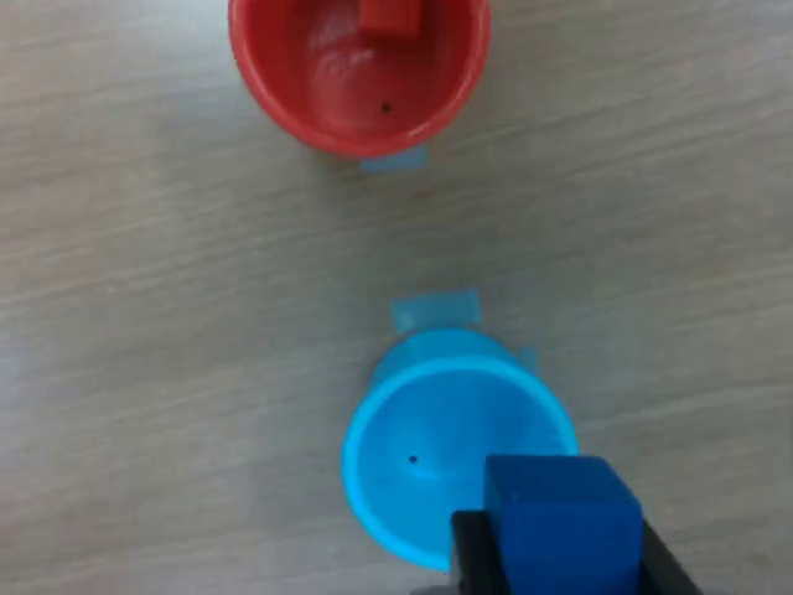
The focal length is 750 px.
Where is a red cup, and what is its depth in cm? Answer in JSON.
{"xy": [353, 92], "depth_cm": 34.9}
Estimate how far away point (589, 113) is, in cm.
35.8
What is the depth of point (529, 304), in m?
0.38
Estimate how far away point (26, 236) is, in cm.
37.2
